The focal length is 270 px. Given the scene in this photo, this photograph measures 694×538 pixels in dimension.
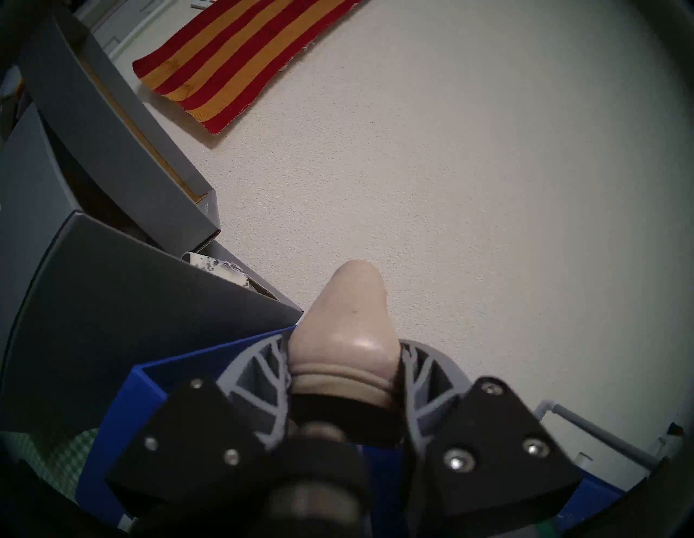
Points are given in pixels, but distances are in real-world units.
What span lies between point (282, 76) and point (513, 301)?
572 millimetres

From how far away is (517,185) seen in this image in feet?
1.320

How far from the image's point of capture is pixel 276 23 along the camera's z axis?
49.0cm

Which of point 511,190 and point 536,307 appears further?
point 511,190

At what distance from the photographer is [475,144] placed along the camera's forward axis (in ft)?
1.374

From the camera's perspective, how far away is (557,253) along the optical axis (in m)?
0.381

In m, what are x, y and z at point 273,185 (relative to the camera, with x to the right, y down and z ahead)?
(-0.118, -0.133, 0.441)

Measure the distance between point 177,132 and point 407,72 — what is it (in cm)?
46.0

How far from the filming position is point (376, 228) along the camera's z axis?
41.4 centimetres

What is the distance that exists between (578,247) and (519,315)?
6.21 inches

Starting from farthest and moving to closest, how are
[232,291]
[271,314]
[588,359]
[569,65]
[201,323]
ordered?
[569,65] → [588,359] → [271,314] → [232,291] → [201,323]

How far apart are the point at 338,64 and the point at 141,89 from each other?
1.539 ft

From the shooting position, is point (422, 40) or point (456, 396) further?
point (422, 40)

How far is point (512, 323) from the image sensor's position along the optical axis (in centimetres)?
37.4

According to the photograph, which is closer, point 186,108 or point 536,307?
point 536,307

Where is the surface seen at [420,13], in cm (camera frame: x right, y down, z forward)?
(16.5, -53.6, 47.1)

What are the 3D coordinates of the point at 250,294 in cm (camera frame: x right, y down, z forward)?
(-6.4, 2.1, 18.0)

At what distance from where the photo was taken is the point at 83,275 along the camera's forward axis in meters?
0.072

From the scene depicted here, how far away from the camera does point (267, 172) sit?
0.445 m

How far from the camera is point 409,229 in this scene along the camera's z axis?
0.409m

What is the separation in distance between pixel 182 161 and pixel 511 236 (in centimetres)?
48.4

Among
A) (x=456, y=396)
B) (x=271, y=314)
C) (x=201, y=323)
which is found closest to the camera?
(x=456, y=396)

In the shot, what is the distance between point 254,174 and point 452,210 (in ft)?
1.106
